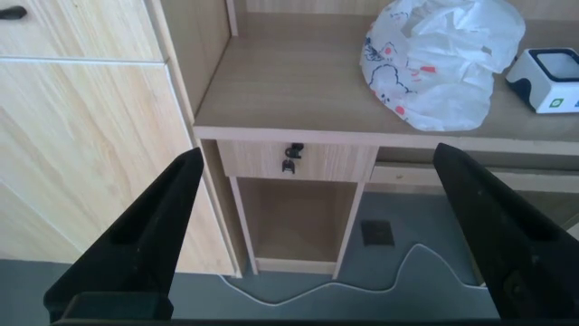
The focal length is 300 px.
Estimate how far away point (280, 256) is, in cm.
90.1
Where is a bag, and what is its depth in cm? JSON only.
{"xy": [441, 42], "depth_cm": 39.2}
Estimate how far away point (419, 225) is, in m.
1.099
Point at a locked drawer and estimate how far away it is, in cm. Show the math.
Position in the image: (322, 162)
Edge pixels: (222, 158), (373, 164)
Size in the image = sqrt((373 - 222)^2 + (164 - 158)^2) = 151 px
True size: about 27.1 cm
Depth = focal length * true size / size in the image = 300 * 27.1 / 151 = 53.8 cm
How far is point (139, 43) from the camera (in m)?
0.370
